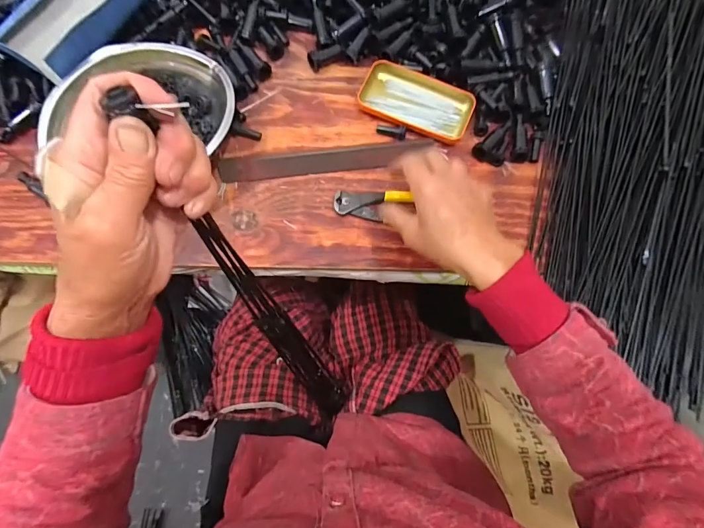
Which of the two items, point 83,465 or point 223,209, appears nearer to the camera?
point 83,465

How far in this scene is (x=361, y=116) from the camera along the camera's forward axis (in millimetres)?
500

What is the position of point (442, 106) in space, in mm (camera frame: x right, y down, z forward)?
(123, -216, 510)

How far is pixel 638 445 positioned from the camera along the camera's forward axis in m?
0.262

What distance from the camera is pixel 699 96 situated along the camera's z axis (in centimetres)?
46.2

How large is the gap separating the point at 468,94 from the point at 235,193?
33.0 centimetres

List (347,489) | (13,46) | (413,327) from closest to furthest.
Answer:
1. (347,489)
2. (13,46)
3. (413,327)

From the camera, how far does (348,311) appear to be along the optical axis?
650 mm

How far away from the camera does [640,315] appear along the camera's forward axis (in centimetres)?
42.6

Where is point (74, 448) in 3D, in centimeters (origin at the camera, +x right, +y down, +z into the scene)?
(-17.6, 11.7, 23.7)

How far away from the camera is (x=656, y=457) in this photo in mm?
261

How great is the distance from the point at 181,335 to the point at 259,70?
842 millimetres

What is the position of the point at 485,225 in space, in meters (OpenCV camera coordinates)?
(0.114, -0.033, 0.319)

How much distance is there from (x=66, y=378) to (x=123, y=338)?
3.6 cm

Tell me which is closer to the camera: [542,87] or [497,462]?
[542,87]

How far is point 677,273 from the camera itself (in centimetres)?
43.8

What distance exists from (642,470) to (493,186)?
33.0 cm

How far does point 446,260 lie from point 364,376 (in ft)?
1.006

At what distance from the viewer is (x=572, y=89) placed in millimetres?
495

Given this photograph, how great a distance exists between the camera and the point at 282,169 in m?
0.467

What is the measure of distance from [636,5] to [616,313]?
1.424 feet

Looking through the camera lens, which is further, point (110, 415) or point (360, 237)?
point (360, 237)

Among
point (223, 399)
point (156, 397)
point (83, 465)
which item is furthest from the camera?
point (156, 397)
